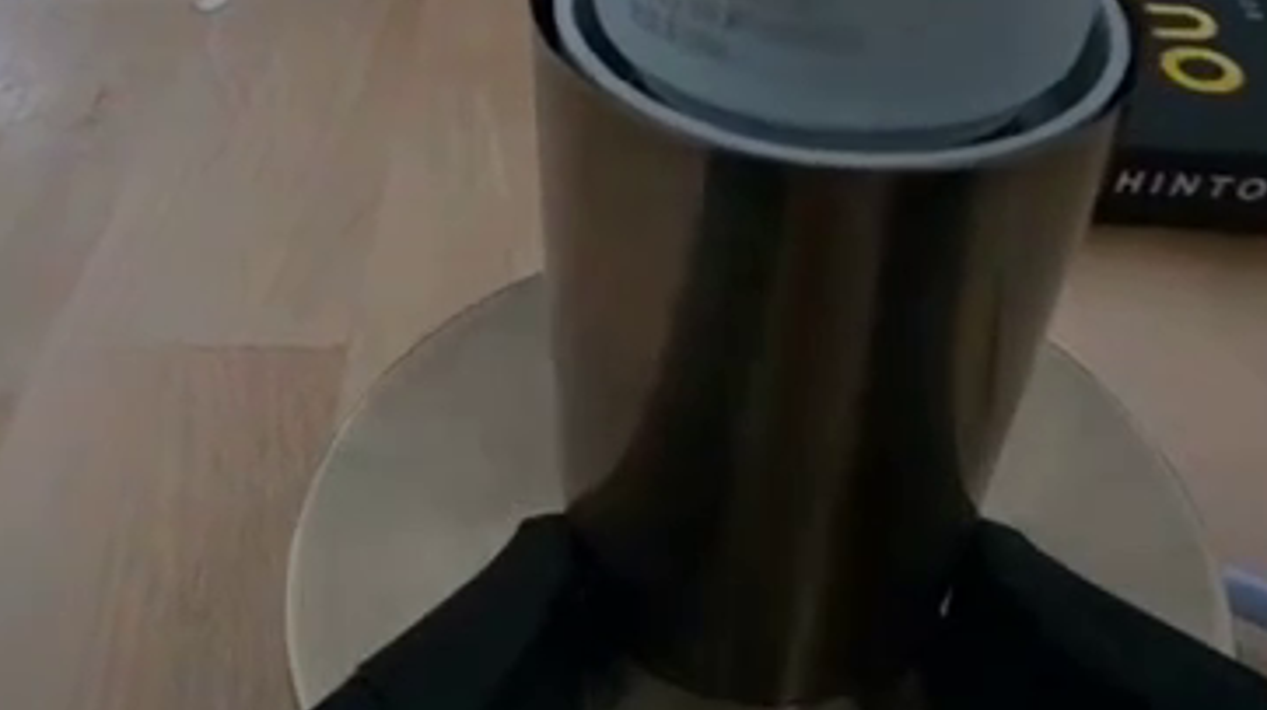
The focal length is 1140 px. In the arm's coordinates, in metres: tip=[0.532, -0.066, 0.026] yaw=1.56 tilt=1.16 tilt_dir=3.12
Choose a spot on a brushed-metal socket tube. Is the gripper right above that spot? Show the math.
Brushed-metal socket tube: pixel (796, 393)
Where the gripper would land: (740, 705)
Gap right in the picture ≈ -0.002 m
Gap up in the picture ≈ -0.013 m (as if seen from straight overhead; perspective puts the point's pixel above the landing spot)
Picture right, in the arm's axes = (cos(yaw), sin(yaw)) = (cos(1.56), sin(1.56)) = (0.011, 1.000)
Picture up, in the arm's axes = (-sin(yaw), cos(yaw)) = (-1.000, 0.011)
Move = gap right * picture right + gap up * picture up = -0.002 * (0.011, 1.000) + (-0.013) * (-1.000, 0.011) = (0.013, -0.002) m
Goal = tip + move = (0.532, -0.066) + (0.013, -0.002) = (0.545, -0.068) m
Distance to move = sqrt(0.013^2 + (-0.002)^2) = 0.013 m
Lined up (within 0.02 m)? 0.013 < 0.02, so yes
